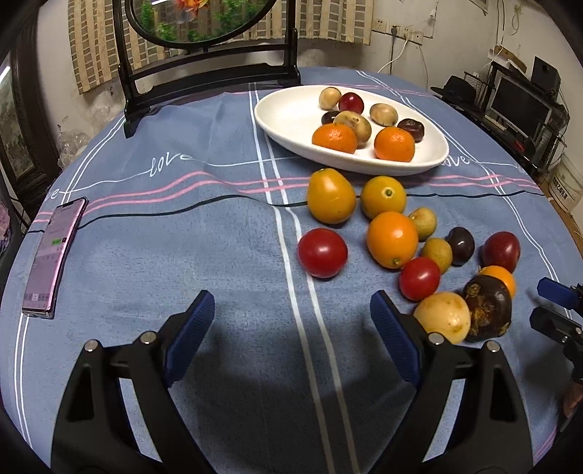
which nearer the white plate seen at (288, 114) or the red tomato seen at (323, 252): the red tomato
the cloth seen at (292, 382) z distance from camera: 4 in
